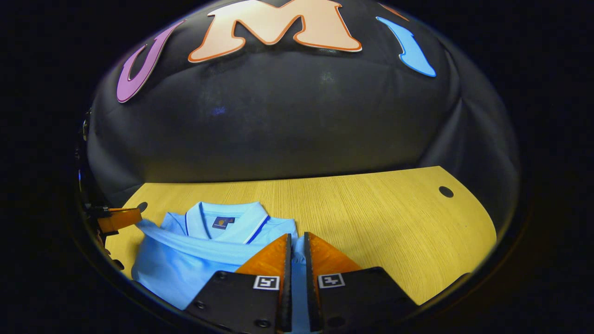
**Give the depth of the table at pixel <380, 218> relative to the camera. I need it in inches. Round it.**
9 inches.

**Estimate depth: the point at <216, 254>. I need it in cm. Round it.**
15 centimeters.

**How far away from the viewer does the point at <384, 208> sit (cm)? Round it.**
24 centimeters.

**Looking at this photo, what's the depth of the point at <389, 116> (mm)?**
286 millimeters.

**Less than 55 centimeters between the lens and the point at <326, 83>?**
Yes.

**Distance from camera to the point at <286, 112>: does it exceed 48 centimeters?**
No.

